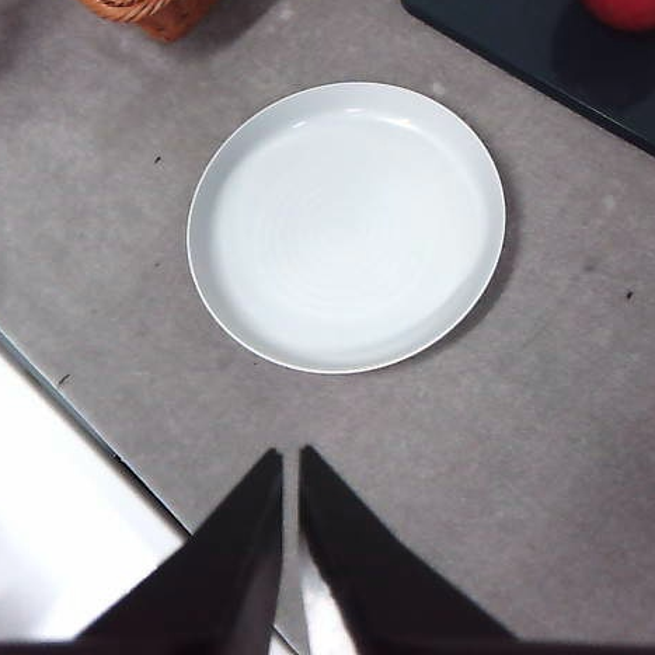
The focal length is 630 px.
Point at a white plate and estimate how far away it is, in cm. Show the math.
Pixel: (347, 227)
Endpoints: (188, 227), (502, 227)
Span in the image = 502 - 188 = 314 px
Actual span ≈ 18.4 cm
Distance = focal length × actual span / span in the image = 630 × 18.4 / 314 = 36.9 cm
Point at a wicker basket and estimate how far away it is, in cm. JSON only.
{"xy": [166, 9], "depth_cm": 41.2}
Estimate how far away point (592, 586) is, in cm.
30.3
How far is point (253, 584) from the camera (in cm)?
8.4
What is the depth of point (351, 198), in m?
0.386
